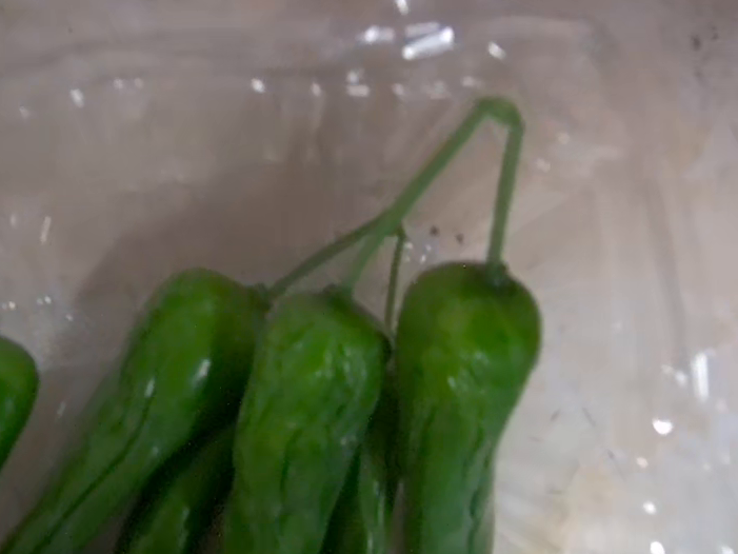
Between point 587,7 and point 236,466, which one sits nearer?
point 236,466

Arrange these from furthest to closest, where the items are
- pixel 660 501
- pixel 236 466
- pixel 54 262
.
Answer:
1. pixel 660 501
2. pixel 54 262
3. pixel 236 466

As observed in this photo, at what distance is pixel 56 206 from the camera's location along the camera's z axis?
0.126 m

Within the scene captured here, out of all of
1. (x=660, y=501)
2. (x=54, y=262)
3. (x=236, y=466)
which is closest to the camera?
(x=236, y=466)

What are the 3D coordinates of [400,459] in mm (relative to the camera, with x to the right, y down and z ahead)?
(5, 27, 109)

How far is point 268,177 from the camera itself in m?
0.136

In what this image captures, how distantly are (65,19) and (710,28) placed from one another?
0.129 metres

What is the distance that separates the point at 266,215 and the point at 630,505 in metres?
0.093

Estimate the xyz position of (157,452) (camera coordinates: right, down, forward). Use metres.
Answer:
(-0.033, 0.025, 0.105)

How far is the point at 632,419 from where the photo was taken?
0.483 ft

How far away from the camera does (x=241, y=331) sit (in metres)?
0.108

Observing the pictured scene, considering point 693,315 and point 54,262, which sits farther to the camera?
point 693,315

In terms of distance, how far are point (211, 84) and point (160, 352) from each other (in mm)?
52

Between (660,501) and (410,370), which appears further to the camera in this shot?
(660,501)

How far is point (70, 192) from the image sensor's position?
127mm

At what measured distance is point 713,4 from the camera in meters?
0.162

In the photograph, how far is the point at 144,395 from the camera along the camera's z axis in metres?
0.104

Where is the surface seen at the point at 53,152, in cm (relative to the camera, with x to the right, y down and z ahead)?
(-5.6, -2.0, 12.7)

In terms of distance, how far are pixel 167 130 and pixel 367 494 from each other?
71 millimetres

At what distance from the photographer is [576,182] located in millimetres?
150

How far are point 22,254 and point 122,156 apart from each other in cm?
2.4

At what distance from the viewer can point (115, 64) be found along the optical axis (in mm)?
132

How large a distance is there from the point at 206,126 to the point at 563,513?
0.326ft
